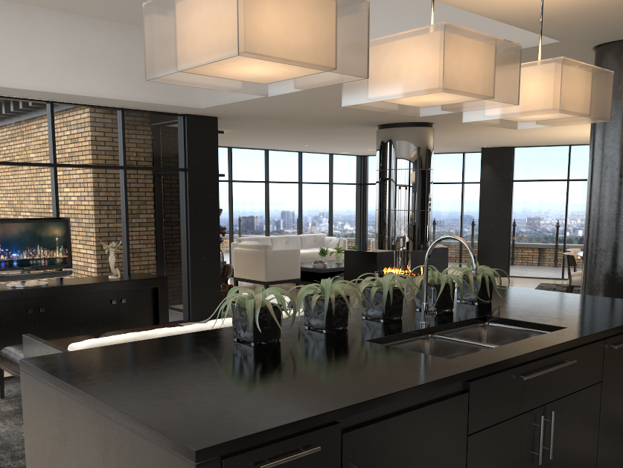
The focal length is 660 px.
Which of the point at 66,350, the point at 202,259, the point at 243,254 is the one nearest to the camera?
the point at 66,350

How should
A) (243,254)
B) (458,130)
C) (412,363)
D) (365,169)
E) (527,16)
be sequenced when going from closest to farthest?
(412,363)
(527,16)
(458,130)
(243,254)
(365,169)

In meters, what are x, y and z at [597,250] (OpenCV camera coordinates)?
(2.11, 0.13, 4.87)

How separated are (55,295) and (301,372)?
5.41m

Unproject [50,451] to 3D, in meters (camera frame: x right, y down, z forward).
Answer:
(-0.89, 0.74, 2.16)

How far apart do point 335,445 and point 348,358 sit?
596 millimetres

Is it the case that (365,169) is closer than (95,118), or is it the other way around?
(95,118)

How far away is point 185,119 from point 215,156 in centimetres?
63

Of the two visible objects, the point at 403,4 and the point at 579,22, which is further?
the point at 403,4

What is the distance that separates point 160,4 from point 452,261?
1425cm

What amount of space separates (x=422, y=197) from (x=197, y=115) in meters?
3.38

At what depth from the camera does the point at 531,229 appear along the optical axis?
45.6 ft

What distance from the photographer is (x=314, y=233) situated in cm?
1577

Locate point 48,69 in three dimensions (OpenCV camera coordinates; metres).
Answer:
(-2.70, -1.67, 6.91)

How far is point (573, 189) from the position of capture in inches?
532

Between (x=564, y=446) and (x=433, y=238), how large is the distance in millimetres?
13510

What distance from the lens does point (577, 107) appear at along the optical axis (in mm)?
3273

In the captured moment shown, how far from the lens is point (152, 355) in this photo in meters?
2.40

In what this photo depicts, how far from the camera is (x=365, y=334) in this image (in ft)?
9.14

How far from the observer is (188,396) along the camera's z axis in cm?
189

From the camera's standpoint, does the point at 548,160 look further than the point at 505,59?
Yes

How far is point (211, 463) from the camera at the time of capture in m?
1.49

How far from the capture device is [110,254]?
7546 mm
